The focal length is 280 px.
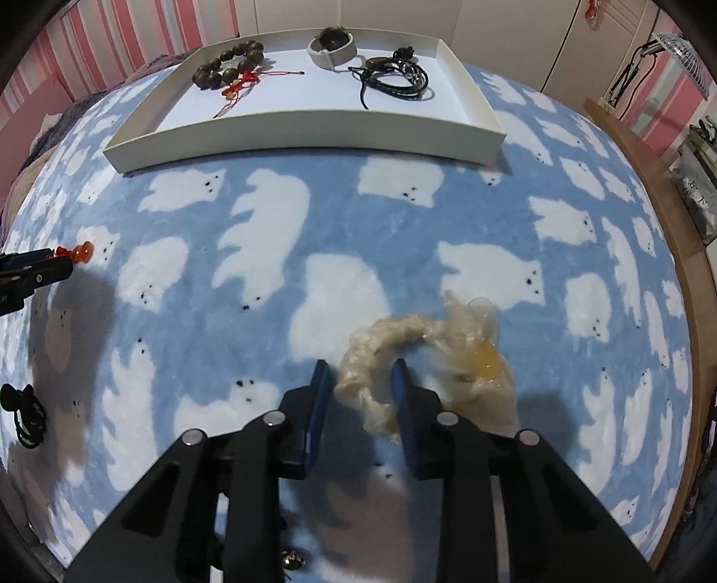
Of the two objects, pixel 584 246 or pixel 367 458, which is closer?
pixel 367 458

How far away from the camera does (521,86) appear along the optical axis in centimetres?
25.5

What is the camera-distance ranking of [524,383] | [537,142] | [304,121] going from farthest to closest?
[537,142]
[304,121]
[524,383]

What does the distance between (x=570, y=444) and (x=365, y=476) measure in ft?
0.414

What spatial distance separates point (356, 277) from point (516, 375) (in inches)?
4.05

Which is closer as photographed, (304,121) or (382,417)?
(382,417)

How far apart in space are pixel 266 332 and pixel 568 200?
0.252 metres

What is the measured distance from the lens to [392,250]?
5.90 inches

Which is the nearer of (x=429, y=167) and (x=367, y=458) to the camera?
(x=367, y=458)

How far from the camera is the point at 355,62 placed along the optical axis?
9.21 inches

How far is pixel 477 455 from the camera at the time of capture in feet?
0.193

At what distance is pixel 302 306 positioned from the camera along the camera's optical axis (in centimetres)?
13.6

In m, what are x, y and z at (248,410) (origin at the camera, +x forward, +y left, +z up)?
(0.116, 0.052, -0.055)

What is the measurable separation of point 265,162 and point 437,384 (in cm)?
17.6

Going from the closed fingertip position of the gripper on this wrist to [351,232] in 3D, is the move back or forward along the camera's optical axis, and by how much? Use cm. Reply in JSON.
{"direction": "forward", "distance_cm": 2.3}

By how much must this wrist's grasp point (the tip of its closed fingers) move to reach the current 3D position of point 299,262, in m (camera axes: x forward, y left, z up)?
(0.015, 0.033, 0.054)

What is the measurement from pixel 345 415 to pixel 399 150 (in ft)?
0.562

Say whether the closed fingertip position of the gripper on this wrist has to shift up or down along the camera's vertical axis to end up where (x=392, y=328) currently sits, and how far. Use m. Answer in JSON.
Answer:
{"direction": "up", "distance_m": 0.022}

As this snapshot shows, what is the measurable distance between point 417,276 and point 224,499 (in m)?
0.153

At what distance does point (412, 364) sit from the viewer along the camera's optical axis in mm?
125

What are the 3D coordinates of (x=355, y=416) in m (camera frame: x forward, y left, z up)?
(0.119, 0.002, -0.056)

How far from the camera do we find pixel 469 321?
0.119 metres

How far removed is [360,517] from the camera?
0.100 meters

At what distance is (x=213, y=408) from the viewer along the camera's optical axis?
114 millimetres

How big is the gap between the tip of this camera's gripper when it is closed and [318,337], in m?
0.026

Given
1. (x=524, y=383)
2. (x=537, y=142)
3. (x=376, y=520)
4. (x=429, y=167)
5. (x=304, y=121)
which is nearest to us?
(x=376, y=520)

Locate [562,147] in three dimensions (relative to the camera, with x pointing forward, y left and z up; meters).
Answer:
(0.204, -0.218, 0.158)
